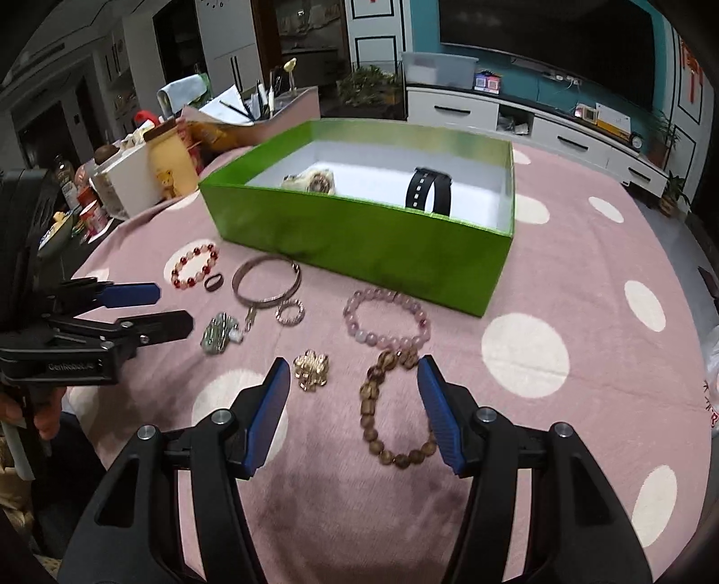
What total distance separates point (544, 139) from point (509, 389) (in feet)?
6.134

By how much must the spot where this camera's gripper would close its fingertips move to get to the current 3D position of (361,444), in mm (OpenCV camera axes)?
(2, 50, 10)

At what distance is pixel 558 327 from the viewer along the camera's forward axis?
0.563ft

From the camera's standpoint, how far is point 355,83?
155.6cm

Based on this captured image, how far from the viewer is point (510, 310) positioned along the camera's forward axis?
18.9 centimetres

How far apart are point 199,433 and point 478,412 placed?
0.086 m

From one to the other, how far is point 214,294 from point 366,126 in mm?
274

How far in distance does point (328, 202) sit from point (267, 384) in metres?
0.122

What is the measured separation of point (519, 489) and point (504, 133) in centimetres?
189.7

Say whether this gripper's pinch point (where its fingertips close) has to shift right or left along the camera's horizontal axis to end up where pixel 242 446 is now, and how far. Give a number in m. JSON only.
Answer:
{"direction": "left", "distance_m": 0.034}

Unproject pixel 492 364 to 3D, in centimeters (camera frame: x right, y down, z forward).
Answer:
(9.0, 4.8, 16.2)

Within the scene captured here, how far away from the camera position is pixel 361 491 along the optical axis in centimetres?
12.0

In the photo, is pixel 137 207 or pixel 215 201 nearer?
pixel 215 201

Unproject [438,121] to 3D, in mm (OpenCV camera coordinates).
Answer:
(539, -1117, 1506)

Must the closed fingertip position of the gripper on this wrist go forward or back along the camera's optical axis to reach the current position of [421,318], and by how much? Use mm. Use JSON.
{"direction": "forward", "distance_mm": 60}

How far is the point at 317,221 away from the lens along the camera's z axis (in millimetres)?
193

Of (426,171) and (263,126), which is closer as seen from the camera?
(426,171)

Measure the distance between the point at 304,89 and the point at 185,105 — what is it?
10.46 inches

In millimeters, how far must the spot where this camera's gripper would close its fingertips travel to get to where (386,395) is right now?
43

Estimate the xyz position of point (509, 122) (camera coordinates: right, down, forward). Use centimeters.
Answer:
(99.4, -109.4, 133.6)

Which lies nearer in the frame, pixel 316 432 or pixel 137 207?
pixel 316 432

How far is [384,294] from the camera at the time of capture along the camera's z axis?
20.5 cm

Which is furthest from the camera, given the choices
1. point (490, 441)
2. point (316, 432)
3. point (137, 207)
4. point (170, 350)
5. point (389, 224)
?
point (137, 207)

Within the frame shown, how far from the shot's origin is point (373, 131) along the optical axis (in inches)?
12.45

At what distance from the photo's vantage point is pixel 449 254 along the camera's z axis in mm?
160

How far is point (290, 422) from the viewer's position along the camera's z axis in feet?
0.493

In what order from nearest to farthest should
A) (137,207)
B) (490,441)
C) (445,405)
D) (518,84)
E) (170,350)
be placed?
(490,441)
(445,405)
(170,350)
(137,207)
(518,84)
